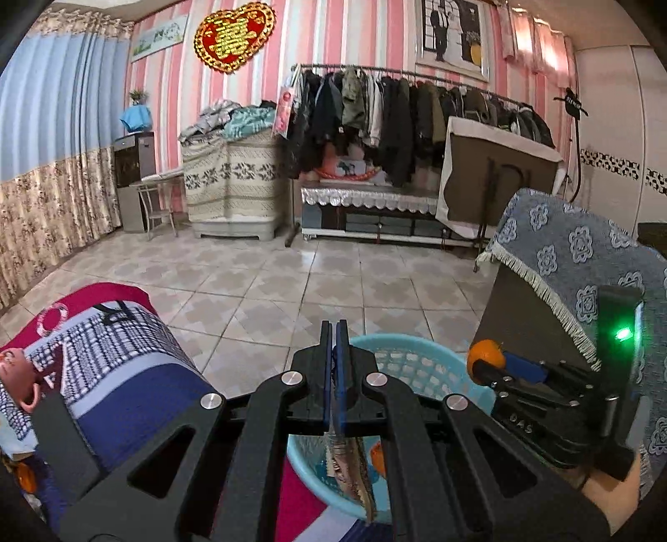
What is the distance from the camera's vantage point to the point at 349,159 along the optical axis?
6.625 ft

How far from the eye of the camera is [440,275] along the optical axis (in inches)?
61.65

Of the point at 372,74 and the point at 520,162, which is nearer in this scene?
the point at 520,162

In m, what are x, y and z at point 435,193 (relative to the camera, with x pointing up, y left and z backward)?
(0.584, -0.828, -1.933)

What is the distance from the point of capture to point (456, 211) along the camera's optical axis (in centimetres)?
153.9

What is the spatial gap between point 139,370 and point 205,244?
181.9 cm

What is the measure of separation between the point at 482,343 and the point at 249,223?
184.9cm

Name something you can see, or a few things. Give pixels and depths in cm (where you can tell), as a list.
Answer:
- patterned quilt (125, 367): 22.2 cm
- fringed blue cloth (584, 259)
- light blue plastic basket (417, 346): 33.3 cm
- clothes rack (393, 70): 148.7 cm
- tiled floor (292, 284): 139.8 cm
- whole orange (484, 355): 19.7 cm

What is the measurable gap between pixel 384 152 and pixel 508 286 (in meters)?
1.224

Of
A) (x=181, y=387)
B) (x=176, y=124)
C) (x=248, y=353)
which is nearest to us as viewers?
(x=181, y=387)

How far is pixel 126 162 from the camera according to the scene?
1.794m

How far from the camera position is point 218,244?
1.846 meters

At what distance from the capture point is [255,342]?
3.227 ft

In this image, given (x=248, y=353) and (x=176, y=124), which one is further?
(x=176, y=124)

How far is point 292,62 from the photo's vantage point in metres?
1.674

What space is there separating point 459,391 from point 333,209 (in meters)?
1.702

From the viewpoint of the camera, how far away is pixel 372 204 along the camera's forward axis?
1.831 meters

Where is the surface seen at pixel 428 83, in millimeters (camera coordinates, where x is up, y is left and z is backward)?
(1291, -678, -1405)
